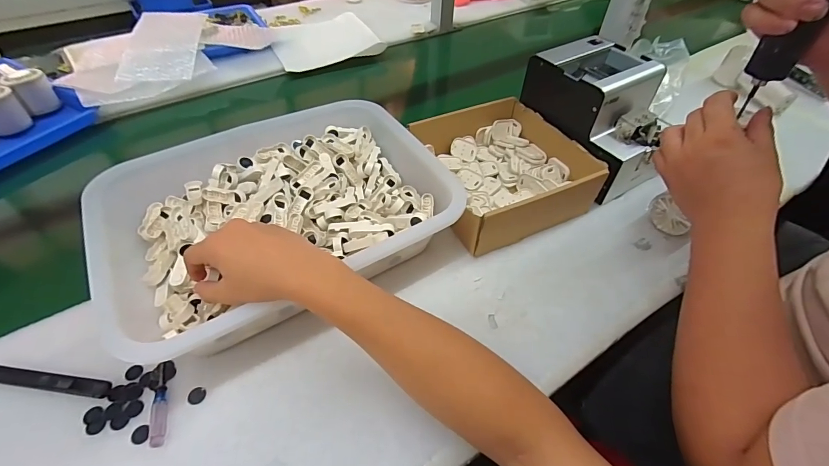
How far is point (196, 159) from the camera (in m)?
0.413
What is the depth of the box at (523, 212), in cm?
52.9
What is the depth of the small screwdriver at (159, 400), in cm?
34.2
